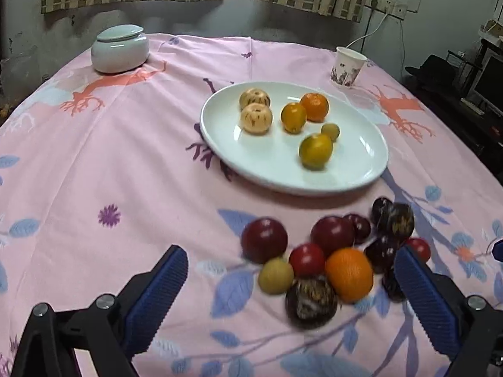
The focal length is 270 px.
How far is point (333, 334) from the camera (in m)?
0.176
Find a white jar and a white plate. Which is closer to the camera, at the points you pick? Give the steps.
White jar: pixel (118, 49), depth ≈ 40.7 cm
White plate: pixel (269, 160), depth ≈ 31.8 cm
Compare the depths: 31.8 < 40.7
Closer to the camera: white plate
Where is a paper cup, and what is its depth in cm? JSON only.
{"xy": [351, 60], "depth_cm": 52.0}
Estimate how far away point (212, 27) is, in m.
1.048
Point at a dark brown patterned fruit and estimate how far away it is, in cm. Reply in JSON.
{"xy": [310, 300], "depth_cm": 17.8}
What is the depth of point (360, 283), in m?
0.184
